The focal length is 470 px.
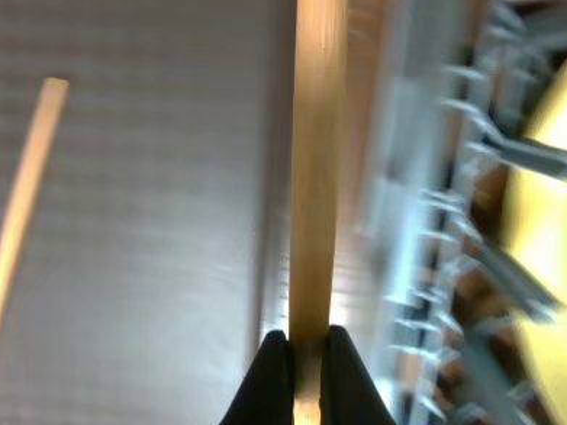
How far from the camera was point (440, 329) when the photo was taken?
0.26 metres

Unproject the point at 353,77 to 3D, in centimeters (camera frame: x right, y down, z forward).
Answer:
(3.6, -7.0, 24.1)

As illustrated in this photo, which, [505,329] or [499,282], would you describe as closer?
[499,282]

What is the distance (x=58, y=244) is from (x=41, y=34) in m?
0.12

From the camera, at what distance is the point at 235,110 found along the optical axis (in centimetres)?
25.2

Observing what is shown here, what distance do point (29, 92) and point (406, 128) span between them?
0.676 ft

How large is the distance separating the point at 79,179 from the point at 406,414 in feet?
0.76

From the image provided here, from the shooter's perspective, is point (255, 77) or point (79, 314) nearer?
point (255, 77)

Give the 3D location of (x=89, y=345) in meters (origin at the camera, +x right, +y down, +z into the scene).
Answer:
(-0.120, 0.082, 0.296)

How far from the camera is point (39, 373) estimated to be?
0.30m

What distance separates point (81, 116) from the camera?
0.860 feet

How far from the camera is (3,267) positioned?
290mm

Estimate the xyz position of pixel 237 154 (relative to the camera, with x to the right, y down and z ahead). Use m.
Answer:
(-0.025, -0.032, 0.257)

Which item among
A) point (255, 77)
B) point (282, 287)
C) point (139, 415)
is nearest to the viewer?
point (255, 77)

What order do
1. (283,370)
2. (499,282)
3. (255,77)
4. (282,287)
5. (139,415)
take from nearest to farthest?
(283,370) < (499,282) < (255,77) < (282,287) < (139,415)

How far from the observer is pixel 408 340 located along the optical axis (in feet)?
0.87

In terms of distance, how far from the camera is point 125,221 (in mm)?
274

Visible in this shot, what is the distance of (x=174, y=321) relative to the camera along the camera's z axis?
0.29 m

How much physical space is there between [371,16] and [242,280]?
159mm

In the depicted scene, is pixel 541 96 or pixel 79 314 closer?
pixel 541 96

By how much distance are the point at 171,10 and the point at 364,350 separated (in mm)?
215

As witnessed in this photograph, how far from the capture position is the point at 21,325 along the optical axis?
29.8 centimetres

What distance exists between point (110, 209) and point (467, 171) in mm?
197
